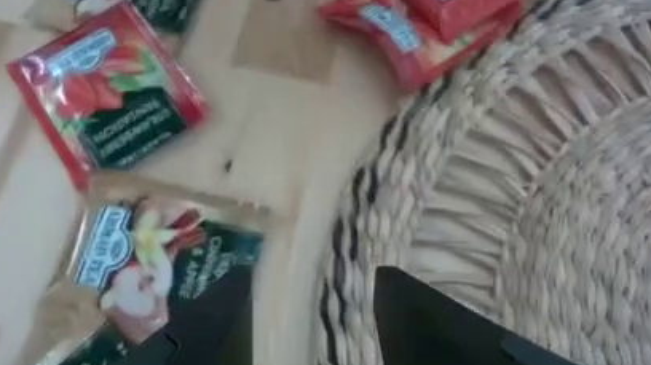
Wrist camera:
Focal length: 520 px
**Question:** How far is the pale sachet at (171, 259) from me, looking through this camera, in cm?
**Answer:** around 19.3 cm

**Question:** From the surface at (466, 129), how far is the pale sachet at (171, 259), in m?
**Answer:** around 0.134 m

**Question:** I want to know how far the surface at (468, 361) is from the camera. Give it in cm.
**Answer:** around 6.9 cm

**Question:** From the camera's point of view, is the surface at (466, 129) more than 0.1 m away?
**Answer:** yes

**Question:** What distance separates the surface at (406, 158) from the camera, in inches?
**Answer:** around 8.7 in

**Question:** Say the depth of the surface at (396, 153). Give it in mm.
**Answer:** around 221 mm

